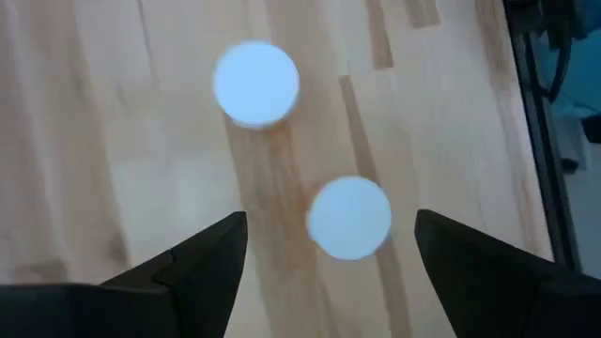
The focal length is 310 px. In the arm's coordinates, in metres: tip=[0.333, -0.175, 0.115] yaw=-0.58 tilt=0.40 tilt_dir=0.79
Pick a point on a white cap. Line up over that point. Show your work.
White cap: pixel (255, 76)
Where the gripper would land: (315, 213)
Gap right in the image ≈ -0.032 m
Gap up in the image ≈ 0.072 m
Image right, in the arm's axes = (cos(yaw), sin(yaw)) = (cos(-0.58), sin(-0.58)) = (0.836, -0.548)
Image up, in the arm's axes = (-sin(yaw), cos(yaw)) = (0.548, 0.836)
Move = gap right × image right + gap up × image up = -0.032 × (0.836, -0.548) + 0.072 × (0.548, 0.836) = (0.013, 0.078) m
Goal = tip + move = (0.333, -0.175) + (0.013, 0.078) = (0.346, -0.097) m
Distance to move = √(0.013² + 0.078²) = 0.079 m
Already lined up (within 0.02 m)? 0.079 ≥ 0.02, so no
